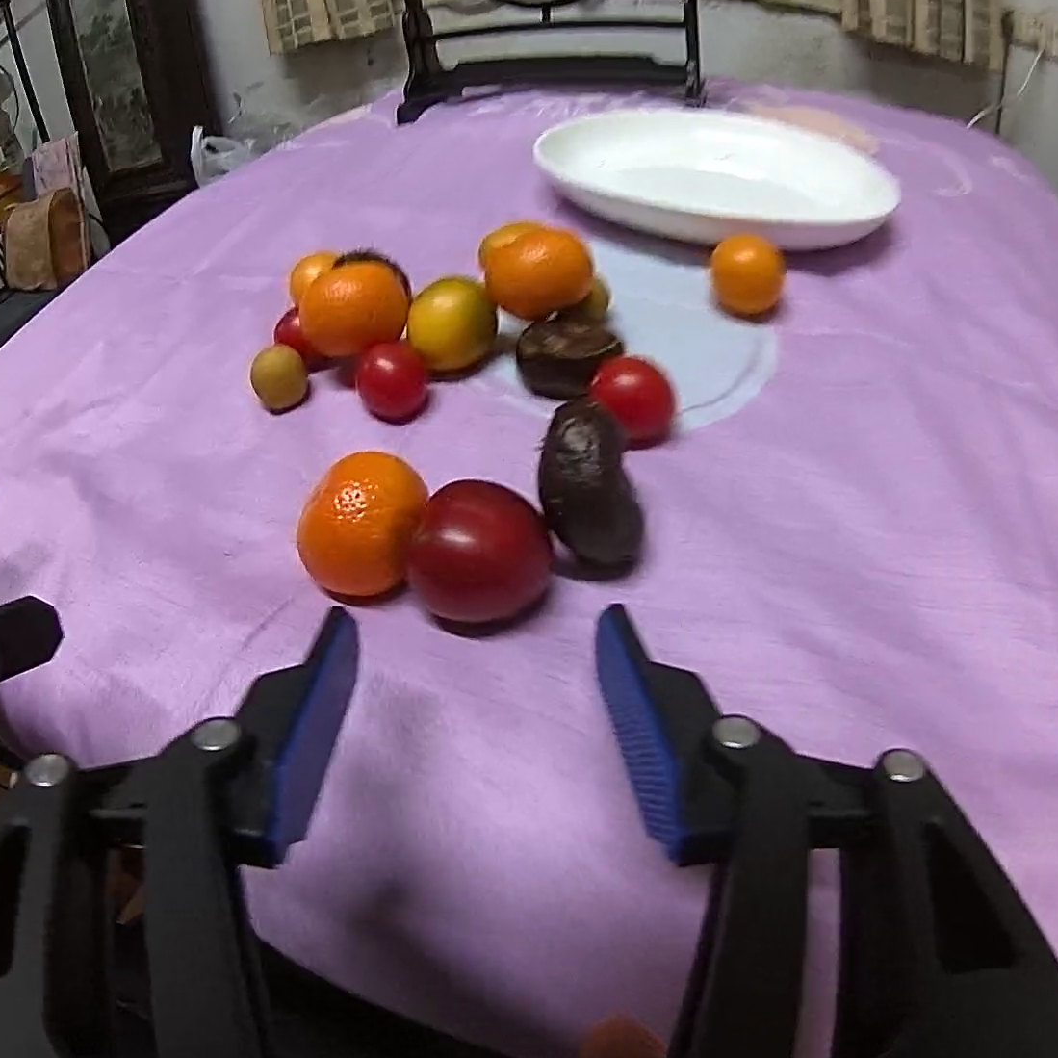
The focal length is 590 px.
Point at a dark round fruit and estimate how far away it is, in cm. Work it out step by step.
Position in the image: (482, 552)
Endpoints: (411, 543), (551, 562)
Apparent size = √((551 − 411)² + (562 − 543)²) = 141 px
Actual size ≈ 3.6 cm
Depth = focal length × actual size ÷ apparent size = 590 × 3.6 ÷ 141 = 15.1 cm
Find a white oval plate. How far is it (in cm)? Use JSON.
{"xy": [707, 177], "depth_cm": 37.7}
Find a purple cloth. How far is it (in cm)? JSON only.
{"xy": [968, 529], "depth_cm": 14.7}
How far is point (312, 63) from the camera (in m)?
1.25
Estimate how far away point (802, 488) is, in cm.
17.7
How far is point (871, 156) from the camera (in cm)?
39.4
